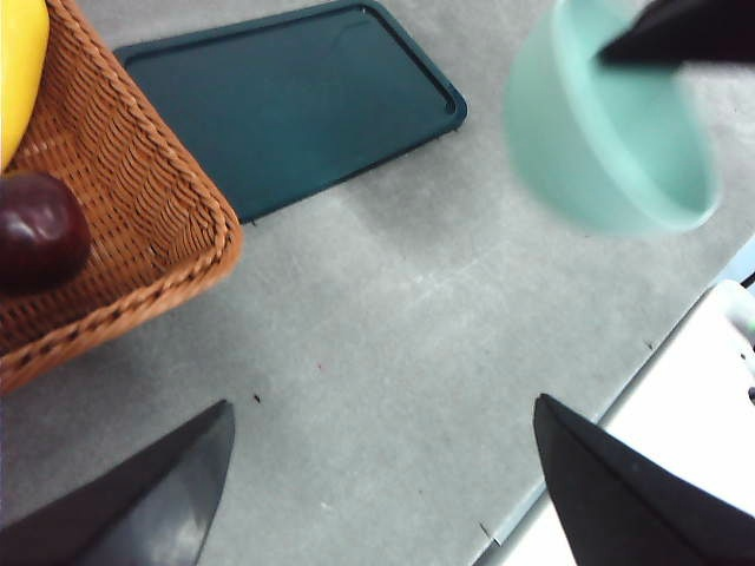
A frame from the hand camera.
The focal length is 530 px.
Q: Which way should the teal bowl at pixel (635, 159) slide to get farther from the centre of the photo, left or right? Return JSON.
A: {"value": "right"}
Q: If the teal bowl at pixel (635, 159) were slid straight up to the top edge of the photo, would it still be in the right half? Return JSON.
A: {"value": "yes"}
